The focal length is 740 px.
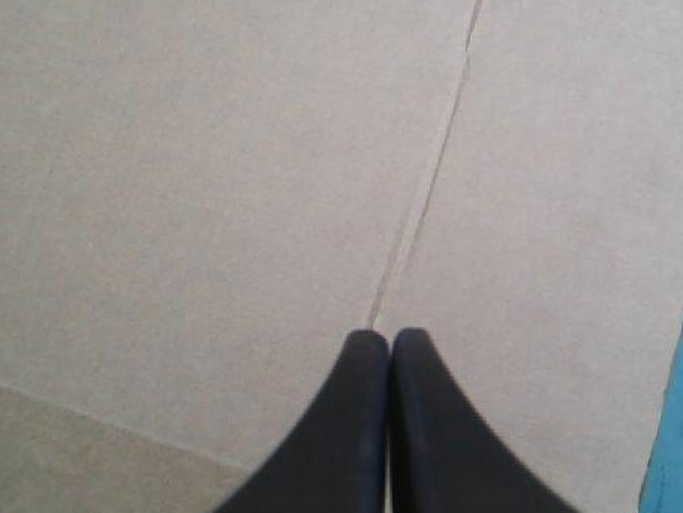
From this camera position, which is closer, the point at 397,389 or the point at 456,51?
the point at 397,389

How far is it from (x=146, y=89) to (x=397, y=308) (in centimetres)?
12.8

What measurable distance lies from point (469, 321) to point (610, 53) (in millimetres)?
115

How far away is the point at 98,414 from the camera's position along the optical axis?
0.891 ft

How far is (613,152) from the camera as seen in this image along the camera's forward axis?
0.27 meters

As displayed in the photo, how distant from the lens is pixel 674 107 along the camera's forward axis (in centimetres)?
26.6

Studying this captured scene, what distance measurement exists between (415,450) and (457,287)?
7.22 inches

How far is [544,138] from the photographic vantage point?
27.0cm

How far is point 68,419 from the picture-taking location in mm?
272

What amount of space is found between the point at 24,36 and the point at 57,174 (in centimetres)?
5.9

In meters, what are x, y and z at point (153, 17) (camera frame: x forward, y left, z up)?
(0.290, 0.074, 0.094)

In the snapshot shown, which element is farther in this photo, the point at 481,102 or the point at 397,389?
the point at 481,102

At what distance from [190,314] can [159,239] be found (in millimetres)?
30

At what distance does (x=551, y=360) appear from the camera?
0.852ft

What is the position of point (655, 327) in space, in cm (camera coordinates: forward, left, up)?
(25.8, -10.9, -2.5)

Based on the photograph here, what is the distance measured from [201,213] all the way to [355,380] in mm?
187

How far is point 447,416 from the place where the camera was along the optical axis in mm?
92

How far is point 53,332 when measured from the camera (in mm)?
277

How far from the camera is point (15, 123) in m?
0.29

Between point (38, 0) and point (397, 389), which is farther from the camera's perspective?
point (38, 0)

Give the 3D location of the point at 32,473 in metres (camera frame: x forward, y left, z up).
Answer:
(0.271, 0.106, -0.074)
